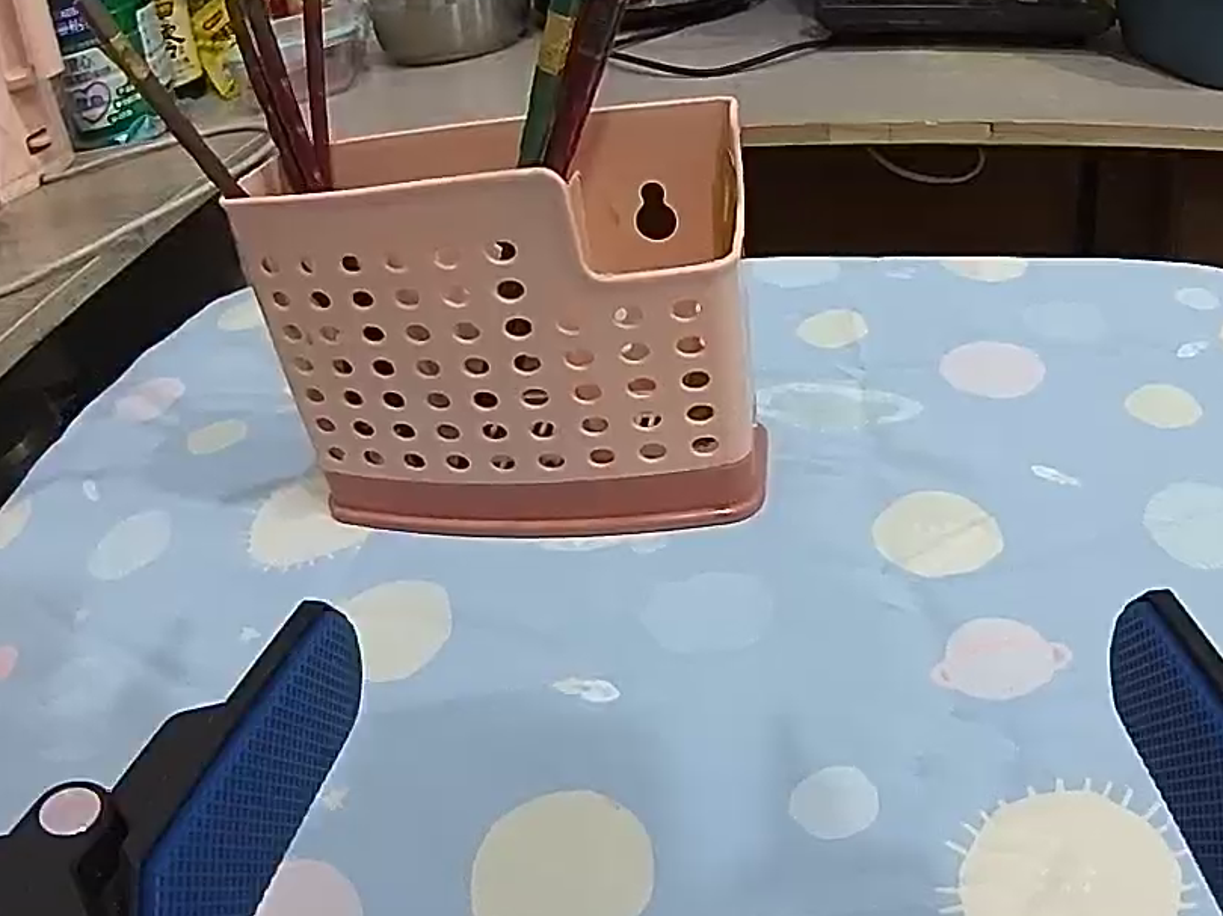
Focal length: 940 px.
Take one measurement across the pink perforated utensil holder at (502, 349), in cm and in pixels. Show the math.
True size ≈ 16.0 cm
Opposite edges: (476, 123), (516, 533)
Size in pixels = √((516 − 476)² + (533 − 123)²) = 412 px
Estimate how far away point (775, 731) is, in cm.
26.7
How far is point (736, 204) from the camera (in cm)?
33.2
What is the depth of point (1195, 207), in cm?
76.3
